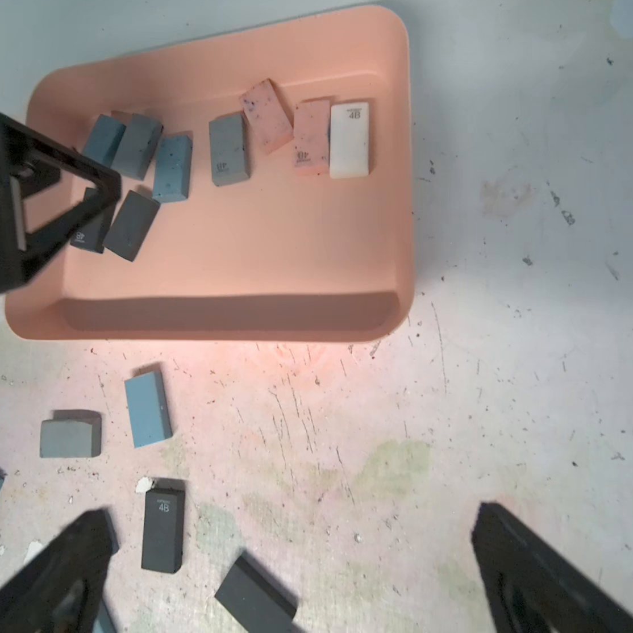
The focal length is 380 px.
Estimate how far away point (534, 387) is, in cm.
21.6
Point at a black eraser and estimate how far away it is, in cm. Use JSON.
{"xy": [165, 501], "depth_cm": 25.1}
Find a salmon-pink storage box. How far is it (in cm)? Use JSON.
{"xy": [279, 257], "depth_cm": 26.5}
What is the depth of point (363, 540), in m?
0.227
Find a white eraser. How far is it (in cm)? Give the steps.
Location: (351, 113)
Edge pixels: (349, 103), (349, 177)
Span in pixels = 177 - 103 = 74 px
True span ≈ 4.7 cm
Depth = focal length × true span / span in pixels = 380 × 4.7 / 74 = 24.1 cm
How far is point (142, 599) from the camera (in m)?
0.255
